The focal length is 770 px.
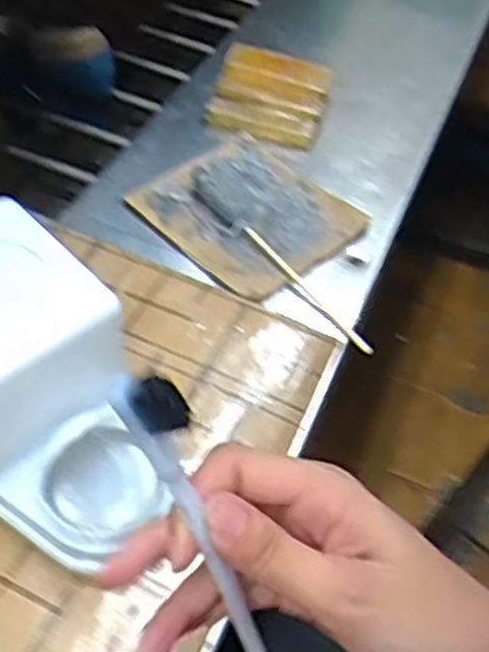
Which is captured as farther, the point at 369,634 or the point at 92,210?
the point at 92,210

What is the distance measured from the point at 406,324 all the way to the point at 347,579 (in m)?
1.42

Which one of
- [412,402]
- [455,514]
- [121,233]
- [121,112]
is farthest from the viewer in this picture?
[412,402]

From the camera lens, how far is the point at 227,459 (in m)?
0.29

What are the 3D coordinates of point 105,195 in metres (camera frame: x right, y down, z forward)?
(-0.112, -0.105, 0.612)

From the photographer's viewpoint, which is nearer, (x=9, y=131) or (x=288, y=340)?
(x=288, y=340)

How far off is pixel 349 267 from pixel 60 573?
0.984 ft

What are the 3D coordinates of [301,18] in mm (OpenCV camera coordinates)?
(68, -368, 900)

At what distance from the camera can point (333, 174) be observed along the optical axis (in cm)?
66.0

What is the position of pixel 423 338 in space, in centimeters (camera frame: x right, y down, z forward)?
(37.8, 2.4, 165.5)

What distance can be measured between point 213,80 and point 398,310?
1067 millimetres

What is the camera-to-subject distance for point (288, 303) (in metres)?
0.55

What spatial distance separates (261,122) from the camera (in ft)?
2.23

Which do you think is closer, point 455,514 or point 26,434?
point 26,434

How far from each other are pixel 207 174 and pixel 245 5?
17.05 inches

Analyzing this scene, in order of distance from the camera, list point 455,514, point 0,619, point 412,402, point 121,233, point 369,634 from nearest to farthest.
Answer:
point 369,634, point 0,619, point 121,233, point 455,514, point 412,402

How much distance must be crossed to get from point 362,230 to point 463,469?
3.058 feet

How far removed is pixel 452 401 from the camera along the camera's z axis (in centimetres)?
154.6

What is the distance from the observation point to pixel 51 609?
39.8 cm

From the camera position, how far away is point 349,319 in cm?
54.9

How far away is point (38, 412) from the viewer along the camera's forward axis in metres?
0.41

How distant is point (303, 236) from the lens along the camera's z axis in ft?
1.98

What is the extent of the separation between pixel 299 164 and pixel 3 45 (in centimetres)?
31.3
